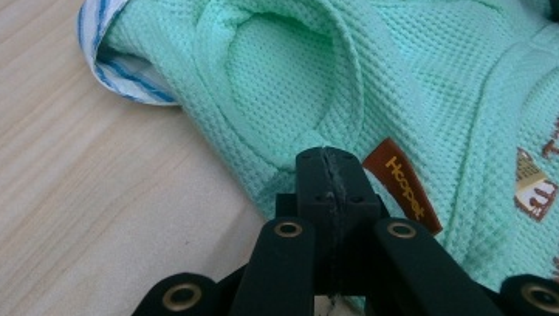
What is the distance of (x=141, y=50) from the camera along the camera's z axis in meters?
0.12

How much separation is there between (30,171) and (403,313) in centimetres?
12.5

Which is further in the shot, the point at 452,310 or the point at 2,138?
the point at 2,138

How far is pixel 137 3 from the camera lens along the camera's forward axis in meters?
0.13

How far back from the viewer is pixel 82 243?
0.11 meters

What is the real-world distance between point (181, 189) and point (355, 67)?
74mm

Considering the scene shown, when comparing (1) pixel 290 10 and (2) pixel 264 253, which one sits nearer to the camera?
(2) pixel 264 253

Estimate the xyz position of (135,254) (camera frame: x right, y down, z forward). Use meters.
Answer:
(-0.045, 0.031, 0.108)

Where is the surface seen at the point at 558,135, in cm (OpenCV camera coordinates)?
(10.5, -0.8, 12.1)

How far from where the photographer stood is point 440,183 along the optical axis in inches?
4.00

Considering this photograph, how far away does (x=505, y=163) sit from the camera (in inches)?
4.40

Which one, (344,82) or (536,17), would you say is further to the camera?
(536,17)

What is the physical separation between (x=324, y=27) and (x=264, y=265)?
9.5cm

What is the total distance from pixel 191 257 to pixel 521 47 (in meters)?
0.15

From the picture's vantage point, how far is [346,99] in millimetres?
121

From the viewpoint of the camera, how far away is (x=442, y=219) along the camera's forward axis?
0.09 metres

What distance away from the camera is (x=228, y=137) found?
11.5 cm

